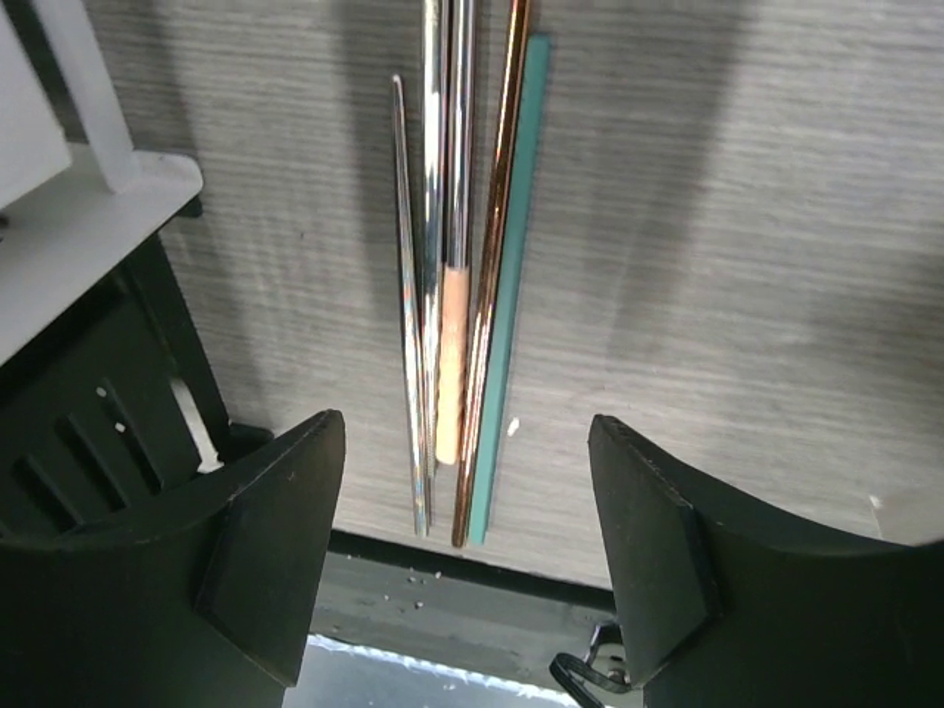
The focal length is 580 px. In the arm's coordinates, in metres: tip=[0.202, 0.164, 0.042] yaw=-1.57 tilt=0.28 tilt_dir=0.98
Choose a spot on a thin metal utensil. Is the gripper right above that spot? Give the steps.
Thin metal utensil: at (401, 162)
Where the gripper would land: (487, 353)
Offset right in the image ≈ -0.021 m
Offset up in the image ≈ 0.056 m
Image right, in the arm's axes = (cos(yaw), sin(yaw)) = (cos(-1.57), sin(-1.57)) = (0.001, -1.000)
Image up, in the arm's axes = (-sin(yaw), cos(yaw)) = (1.000, 0.001)
Move = offset right × image right + offset up × image up = -0.021 × (0.001, -1.000) + 0.056 × (1.000, 0.001) = (0.056, 0.021) m
Goal = tip + move = (0.202, 0.164) + (0.056, 0.021) = (0.258, 0.185) m
Distance to move = √(0.056² + 0.021²) = 0.060 m
Lined up (within 0.02 m)? 0.060 ≥ 0.02, so no
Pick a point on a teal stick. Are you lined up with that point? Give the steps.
Teal stick: at (539, 44)
Where the gripper would land: (487, 353)
Offset right in the image ≈ 0.009 m
Offset up in the image ≈ 0.083 m
Image right, in the arm's axes = (cos(yaw), sin(yaw)) = (cos(-1.57), sin(-1.57)) = (0.001, -1.000)
Image up, in the arm's axes = (-sin(yaw), cos(yaw)) = (1.000, 0.001)
Move = offset right × image right + offset up × image up = 0.009 × (0.001, -1.000) + 0.083 × (1.000, 0.001) = (0.083, -0.009) m
Goal = tip + move = (0.202, 0.164) + (0.083, -0.009) = (0.285, 0.155) m
Distance to move = √(0.083² + (-0.009)²) = 0.083 m
Lined up (within 0.02 m)? 0.083 ≥ 0.02, so no
